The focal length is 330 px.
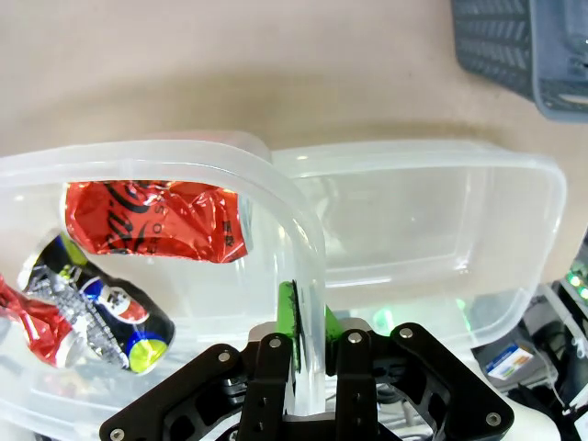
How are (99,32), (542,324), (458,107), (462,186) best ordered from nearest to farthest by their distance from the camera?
(99,32) → (458,107) → (462,186) → (542,324)

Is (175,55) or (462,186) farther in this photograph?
(462,186)

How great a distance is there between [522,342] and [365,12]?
64.00 inches

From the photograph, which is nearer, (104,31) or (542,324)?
(104,31)

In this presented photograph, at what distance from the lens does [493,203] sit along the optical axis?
0.329 m

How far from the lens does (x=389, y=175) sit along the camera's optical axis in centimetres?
30.9

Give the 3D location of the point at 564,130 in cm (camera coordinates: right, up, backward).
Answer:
(31.0, 11.1, -28.1)

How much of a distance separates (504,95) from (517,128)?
0.134 feet

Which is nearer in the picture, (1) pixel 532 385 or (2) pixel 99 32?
(2) pixel 99 32

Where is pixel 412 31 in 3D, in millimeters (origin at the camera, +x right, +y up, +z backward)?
(100, 167, -238)

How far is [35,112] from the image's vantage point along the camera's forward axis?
0.254 meters

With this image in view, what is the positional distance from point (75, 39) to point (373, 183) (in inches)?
12.53

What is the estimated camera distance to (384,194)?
0.319m

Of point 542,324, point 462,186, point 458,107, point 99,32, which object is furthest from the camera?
point 542,324

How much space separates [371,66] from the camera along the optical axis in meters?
0.255

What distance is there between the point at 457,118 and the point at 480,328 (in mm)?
221

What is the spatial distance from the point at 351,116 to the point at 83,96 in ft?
0.824

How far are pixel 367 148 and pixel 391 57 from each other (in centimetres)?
8.6

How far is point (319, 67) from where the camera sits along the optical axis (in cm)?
25.5

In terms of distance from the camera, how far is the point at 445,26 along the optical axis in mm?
234

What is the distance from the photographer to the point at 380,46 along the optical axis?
0.246 meters

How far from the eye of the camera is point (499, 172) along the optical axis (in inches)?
12.09

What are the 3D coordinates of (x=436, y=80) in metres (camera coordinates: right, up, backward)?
(0.128, 0.132, -0.261)
